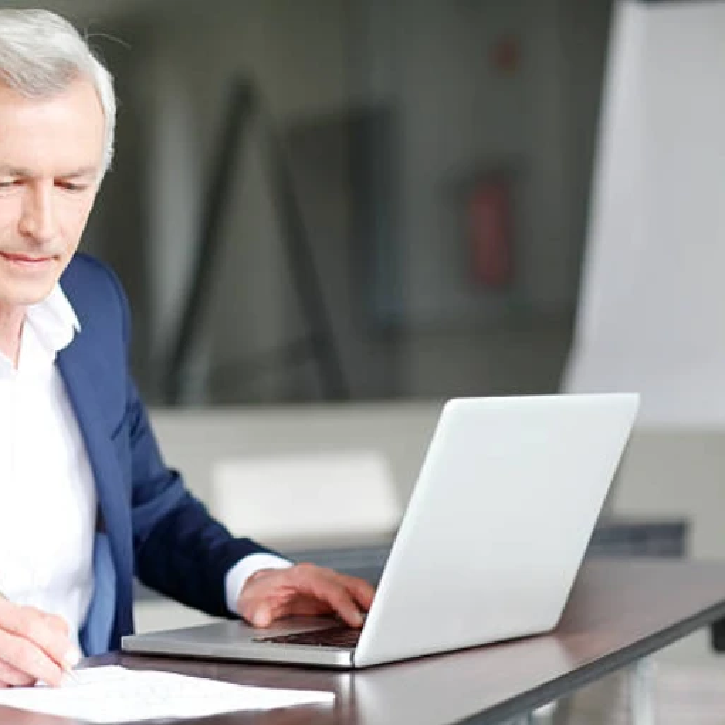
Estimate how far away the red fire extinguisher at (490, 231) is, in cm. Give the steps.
Opposite edges: (488, 172), (491, 290)
Real span ~ 33.5 cm
Span in pixels = sqrt((491 - 488)**2 + (290 - 172)**2) = 118 px
Focal length ~ 3390 px
Depth = focal length * real span / span in pixels = 3390 * 33.5 / 118 = 962.4 cm
